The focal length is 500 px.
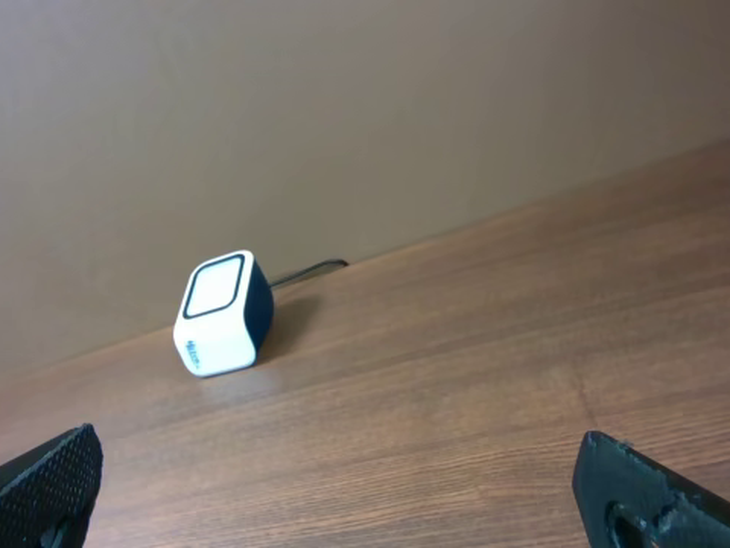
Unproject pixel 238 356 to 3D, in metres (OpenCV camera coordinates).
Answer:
(-0.134, 0.087, 0.511)

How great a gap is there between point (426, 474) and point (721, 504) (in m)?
0.266

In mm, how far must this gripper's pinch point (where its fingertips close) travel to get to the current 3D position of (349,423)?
301

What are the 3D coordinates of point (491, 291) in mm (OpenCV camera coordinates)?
(118, 16, 468)

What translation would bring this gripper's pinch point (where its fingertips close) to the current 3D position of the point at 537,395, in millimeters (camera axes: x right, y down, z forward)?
(122, 47, 246)

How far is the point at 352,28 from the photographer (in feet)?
1.685

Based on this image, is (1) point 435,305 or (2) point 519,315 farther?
(1) point 435,305

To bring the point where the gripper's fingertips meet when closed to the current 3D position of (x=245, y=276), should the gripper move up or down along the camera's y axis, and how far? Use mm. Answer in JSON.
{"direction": "up", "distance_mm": 32}

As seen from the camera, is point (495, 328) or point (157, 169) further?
point (157, 169)

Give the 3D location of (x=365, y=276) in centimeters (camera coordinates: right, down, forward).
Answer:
(0.0, 0.3, 60.0)

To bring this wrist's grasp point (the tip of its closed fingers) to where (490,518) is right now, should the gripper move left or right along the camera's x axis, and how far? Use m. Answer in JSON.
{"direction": "right", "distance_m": 0.074}

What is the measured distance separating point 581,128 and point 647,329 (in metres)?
0.288

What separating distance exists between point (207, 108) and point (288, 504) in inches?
17.04

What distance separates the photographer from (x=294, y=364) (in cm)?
48.7

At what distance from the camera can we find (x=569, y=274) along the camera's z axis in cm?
44.7

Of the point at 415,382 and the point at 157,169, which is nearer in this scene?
the point at 415,382

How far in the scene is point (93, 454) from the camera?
9.0cm

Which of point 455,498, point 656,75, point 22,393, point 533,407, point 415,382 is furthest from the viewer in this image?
point 22,393

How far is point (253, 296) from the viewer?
0.531 metres

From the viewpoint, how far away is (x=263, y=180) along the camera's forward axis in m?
0.597

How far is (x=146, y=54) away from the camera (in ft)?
1.736

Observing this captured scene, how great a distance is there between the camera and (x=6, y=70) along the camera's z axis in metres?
0.540

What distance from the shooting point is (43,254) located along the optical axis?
65.6cm

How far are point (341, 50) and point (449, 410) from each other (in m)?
0.385

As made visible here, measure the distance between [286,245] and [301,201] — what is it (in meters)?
0.065

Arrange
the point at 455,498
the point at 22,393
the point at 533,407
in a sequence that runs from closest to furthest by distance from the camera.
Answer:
the point at 455,498, the point at 533,407, the point at 22,393

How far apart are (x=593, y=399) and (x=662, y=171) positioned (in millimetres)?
345
